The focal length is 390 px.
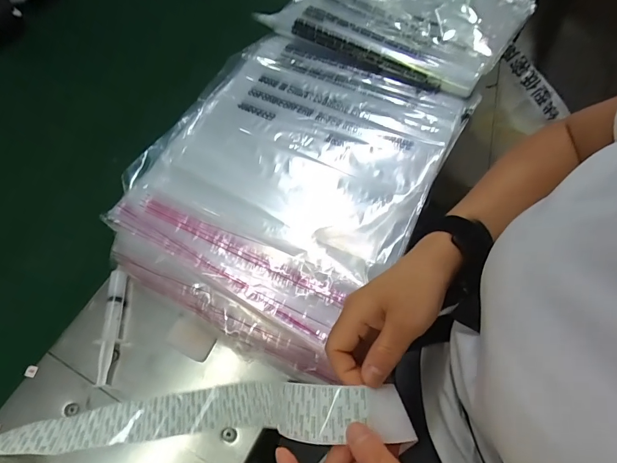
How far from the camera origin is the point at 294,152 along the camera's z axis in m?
0.447

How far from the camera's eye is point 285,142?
17.89 inches

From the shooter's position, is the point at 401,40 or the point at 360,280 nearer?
the point at 360,280

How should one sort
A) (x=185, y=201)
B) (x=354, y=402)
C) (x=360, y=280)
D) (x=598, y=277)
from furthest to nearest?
(x=185, y=201), (x=360, y=280), (x=354, y=402), (x=598, y=277)

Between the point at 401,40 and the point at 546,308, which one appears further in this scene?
the point at 401,40

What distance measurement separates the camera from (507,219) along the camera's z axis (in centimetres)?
31.6

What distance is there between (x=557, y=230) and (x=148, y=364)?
37.7 centimetres

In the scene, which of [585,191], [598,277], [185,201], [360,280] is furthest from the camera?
[185,201]

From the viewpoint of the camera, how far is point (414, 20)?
0.534 metres

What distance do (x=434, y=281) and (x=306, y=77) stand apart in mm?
326

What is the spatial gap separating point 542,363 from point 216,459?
310 millimetres

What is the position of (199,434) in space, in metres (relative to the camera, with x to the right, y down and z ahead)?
(-0.107, 0.198, 0.380)

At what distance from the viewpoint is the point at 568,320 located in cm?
19.5

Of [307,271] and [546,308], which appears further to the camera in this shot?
[307,271]

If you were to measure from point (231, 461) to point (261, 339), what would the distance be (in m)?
0.116

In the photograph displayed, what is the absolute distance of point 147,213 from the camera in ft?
1.400

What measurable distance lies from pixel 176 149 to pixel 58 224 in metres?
0.213

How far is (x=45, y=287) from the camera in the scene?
0.534 m

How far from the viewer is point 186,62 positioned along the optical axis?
2.694ft

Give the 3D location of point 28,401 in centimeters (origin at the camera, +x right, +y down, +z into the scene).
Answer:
(-28.4, 17.2, 39.5)

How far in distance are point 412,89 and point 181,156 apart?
29.4 cm

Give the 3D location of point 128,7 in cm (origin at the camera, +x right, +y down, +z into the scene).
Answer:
(-34.7, -43.3, 75.4)

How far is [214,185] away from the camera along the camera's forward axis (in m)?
0.441
